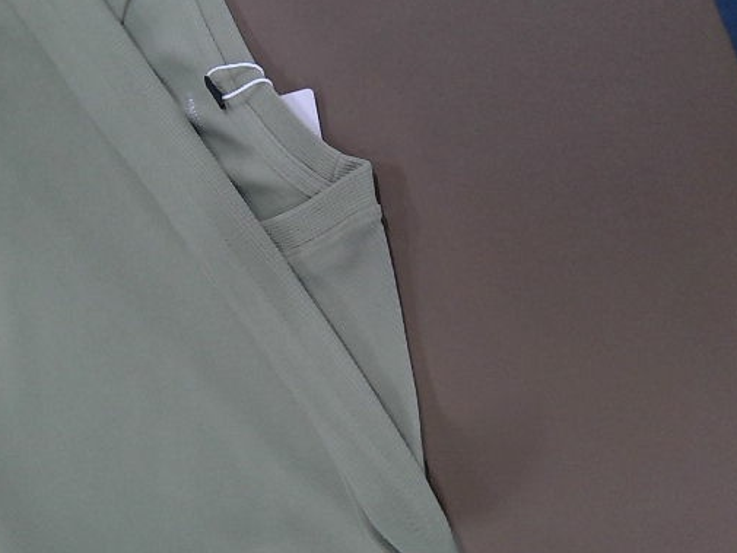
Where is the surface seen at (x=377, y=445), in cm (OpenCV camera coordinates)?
(0.4, 8.2, 32.7)

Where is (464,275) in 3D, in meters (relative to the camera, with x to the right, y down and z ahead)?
(0.044, -0.001, 0.307)

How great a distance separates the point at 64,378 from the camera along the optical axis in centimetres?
39.6

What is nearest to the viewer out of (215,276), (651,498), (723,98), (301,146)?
(723,98)

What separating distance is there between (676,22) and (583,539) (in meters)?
0.220

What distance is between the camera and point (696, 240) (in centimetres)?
27.1

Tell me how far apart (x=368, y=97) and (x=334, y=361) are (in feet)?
0.418

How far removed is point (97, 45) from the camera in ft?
1.193

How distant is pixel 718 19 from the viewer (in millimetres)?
260

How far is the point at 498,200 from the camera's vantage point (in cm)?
29.8

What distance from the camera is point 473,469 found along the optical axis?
31.5 cm

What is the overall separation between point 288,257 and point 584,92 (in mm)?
155

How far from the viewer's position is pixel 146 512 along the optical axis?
0.384 m

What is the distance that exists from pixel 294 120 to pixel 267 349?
0.115 metres

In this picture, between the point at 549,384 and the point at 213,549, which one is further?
the point at 213,549

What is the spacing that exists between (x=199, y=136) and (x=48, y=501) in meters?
0.244

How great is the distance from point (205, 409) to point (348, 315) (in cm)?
10.1

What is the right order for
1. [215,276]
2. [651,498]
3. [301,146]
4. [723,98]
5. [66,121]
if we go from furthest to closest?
[66,121], [215,276], [301,146], [651,498], [723,98]

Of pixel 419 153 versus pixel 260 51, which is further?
pixel 260 51

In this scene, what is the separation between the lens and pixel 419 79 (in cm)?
30.5

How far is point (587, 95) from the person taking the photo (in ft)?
0.920

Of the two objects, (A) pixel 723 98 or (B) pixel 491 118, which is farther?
(B) pixel 491 118

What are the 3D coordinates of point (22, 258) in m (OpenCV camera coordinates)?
(-0.206, -0.010, 0.399)
